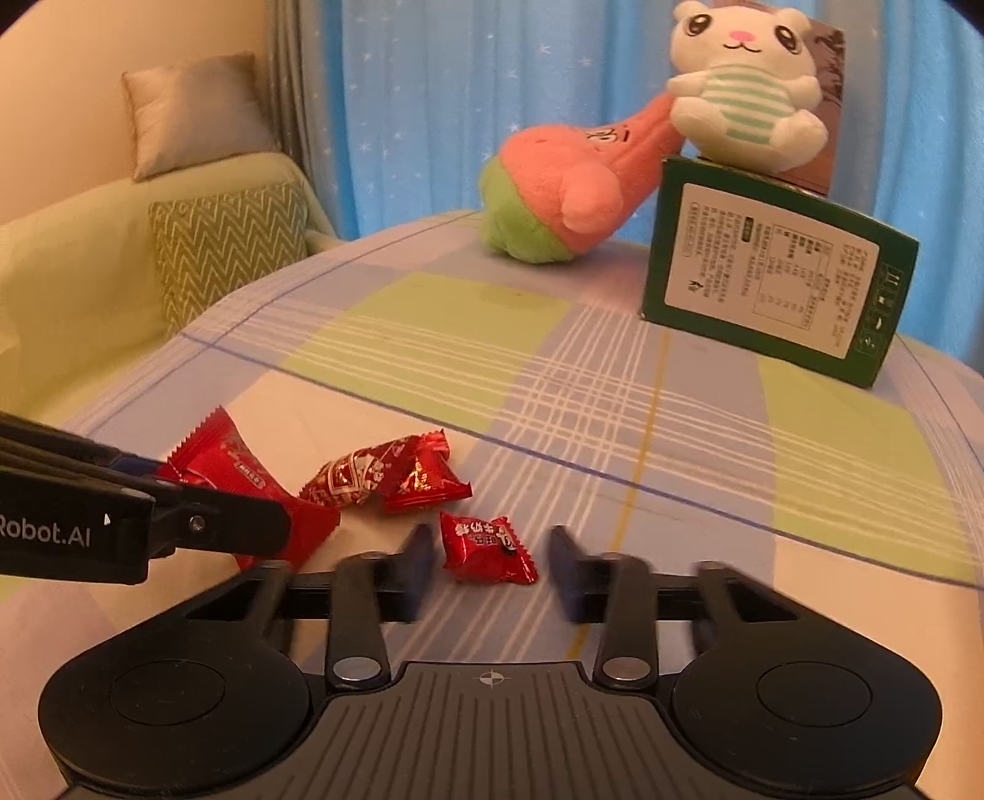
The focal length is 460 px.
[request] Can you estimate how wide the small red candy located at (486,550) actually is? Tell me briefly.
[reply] Just about 24mm.
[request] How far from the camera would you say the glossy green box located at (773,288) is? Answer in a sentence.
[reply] It's 276mm away.
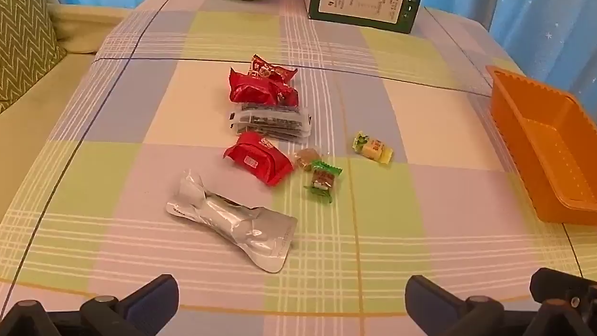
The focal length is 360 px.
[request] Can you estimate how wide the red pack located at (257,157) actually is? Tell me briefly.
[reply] Just about 36mm.
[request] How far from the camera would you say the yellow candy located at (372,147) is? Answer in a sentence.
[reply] It's 384mm away.
